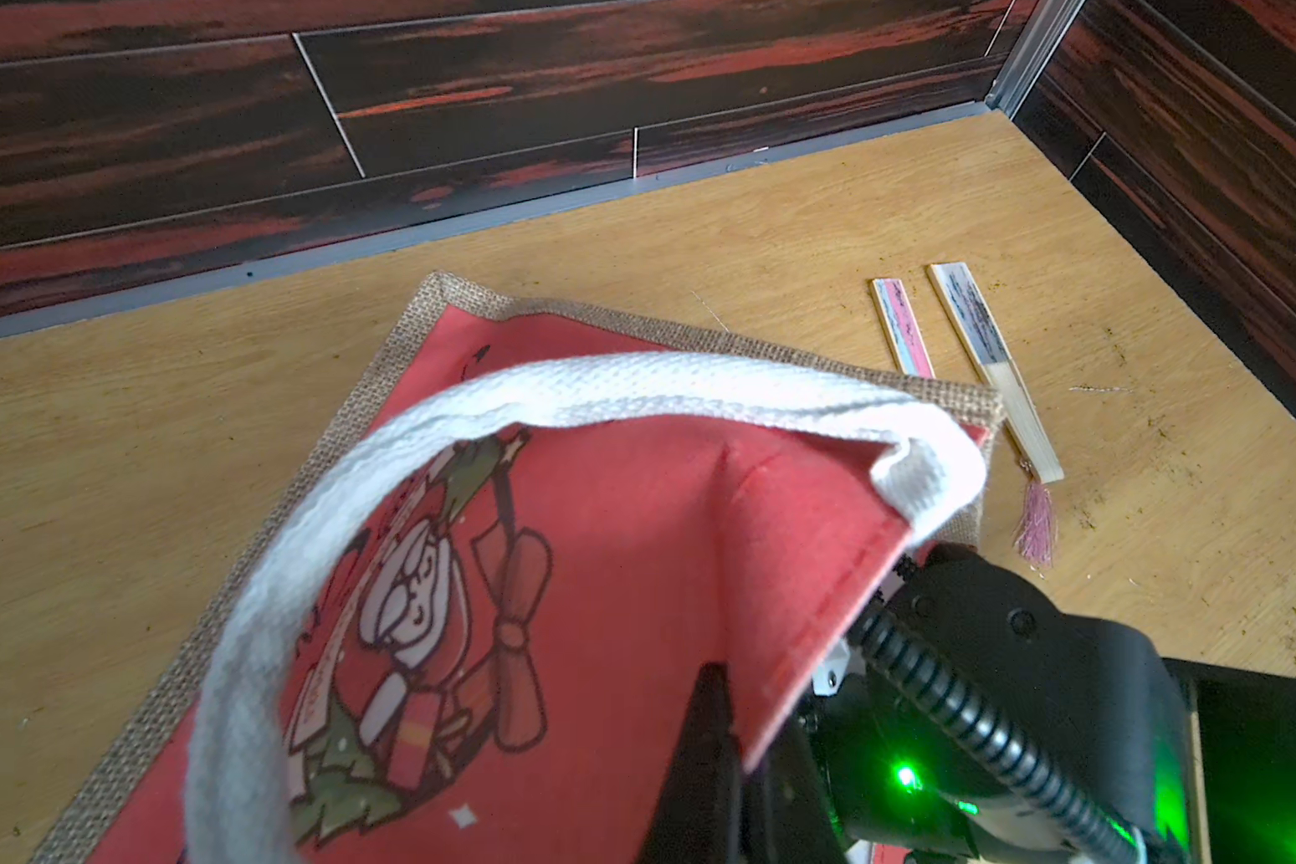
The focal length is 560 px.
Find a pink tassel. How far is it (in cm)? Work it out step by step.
Pixel: (1037, 524)
Endpoints: (1031, 563), (1044, 483)
Apparent size = sqrt((1044 - 1031)^2 + (563 - 483)^2) = 81 px
Actual size: about 6.1 cm
Distance = focal length * actual size / apparent size = 560 * 6.1 / 81 = 42.2 cm
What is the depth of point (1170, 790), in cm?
13.3
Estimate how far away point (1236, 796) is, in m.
0.17
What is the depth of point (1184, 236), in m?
0.60
